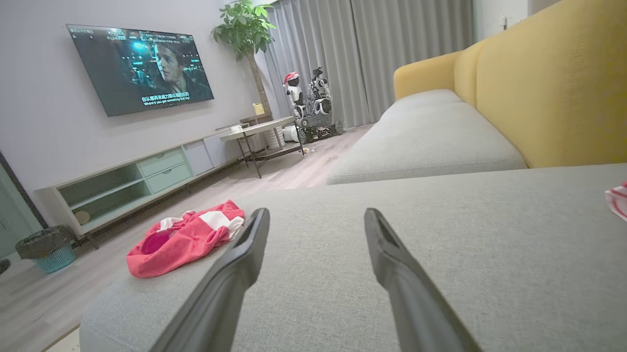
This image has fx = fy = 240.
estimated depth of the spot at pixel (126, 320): 35.6 cm
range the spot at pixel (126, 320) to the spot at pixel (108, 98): 233.5 cm
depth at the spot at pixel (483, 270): 24.6 cm
